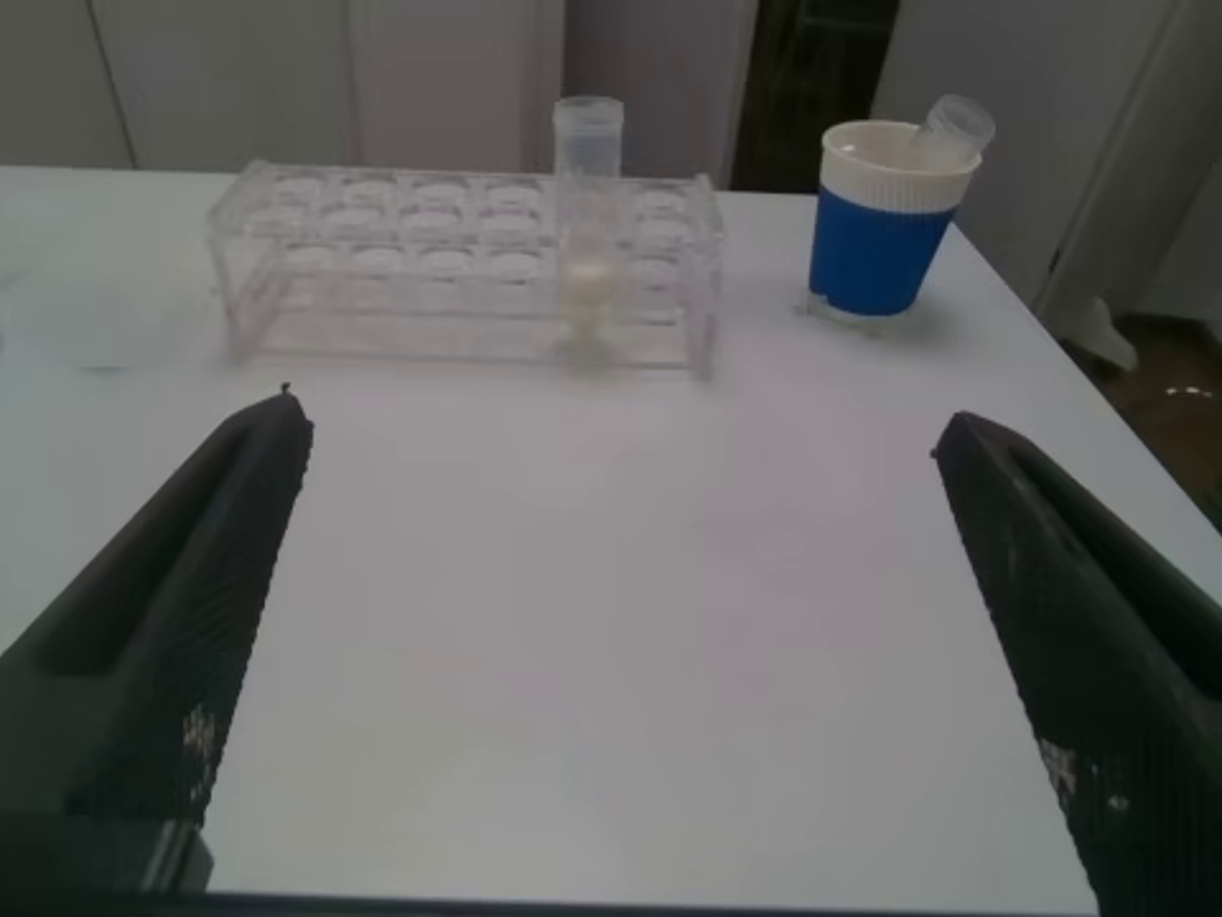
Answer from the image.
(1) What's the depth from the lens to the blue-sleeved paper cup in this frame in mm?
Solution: 405 millimetres
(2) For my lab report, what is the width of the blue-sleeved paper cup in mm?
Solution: 63 millimetres
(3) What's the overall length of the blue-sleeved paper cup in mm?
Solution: 104 millimetres
